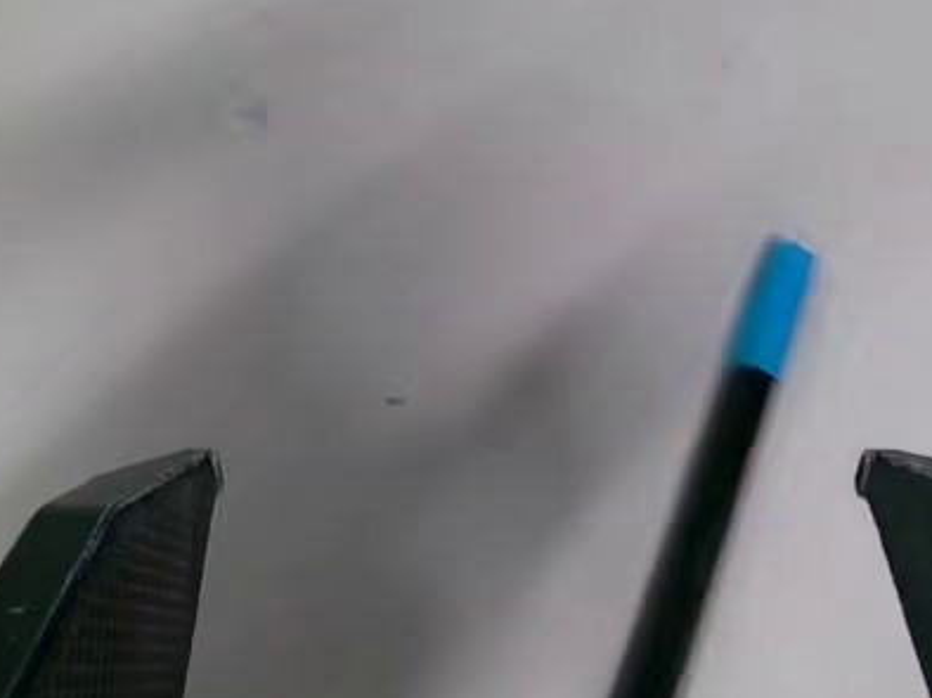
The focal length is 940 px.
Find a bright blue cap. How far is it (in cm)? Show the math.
Pixel: (784, 278)
Endpoints: (746, 297), (800, 315)
Size in the image = sqrt((800 - 746)**2 + (315 - 297)**2) = 57 px
Actual size ~ 1.3 cm
Distance from the camera = focal length * actual size / size in the image = 940 * 1.3 / 57 = 21.4 cm
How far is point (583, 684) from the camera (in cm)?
17.9
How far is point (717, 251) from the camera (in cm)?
22.3
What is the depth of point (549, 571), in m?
0.184
